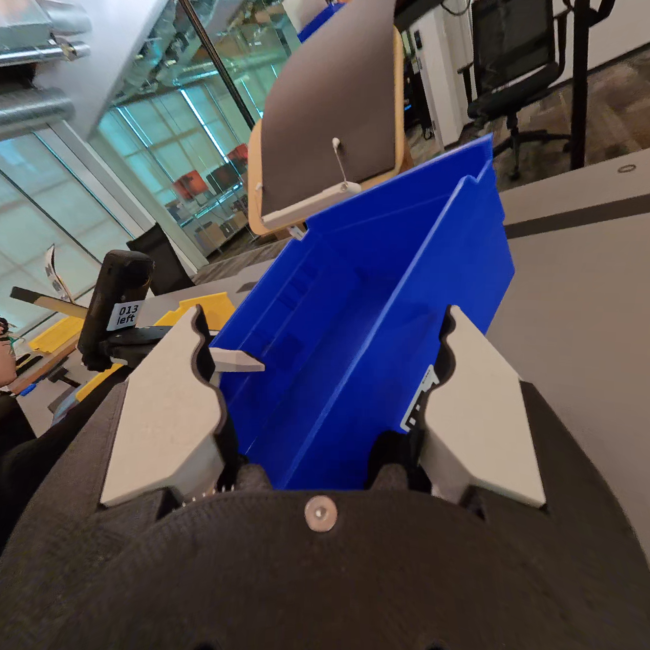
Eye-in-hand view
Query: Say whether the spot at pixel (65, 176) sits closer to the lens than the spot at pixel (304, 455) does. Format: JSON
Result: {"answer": false}
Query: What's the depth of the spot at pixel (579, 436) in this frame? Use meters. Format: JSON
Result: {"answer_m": 0.20}
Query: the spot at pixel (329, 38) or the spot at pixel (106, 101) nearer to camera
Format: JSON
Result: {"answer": "spot at pixel (329, 38)"}
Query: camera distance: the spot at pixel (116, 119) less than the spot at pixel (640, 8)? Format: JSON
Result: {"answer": false}
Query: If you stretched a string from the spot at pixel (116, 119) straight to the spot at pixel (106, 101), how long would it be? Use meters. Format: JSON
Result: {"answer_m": 1.25}
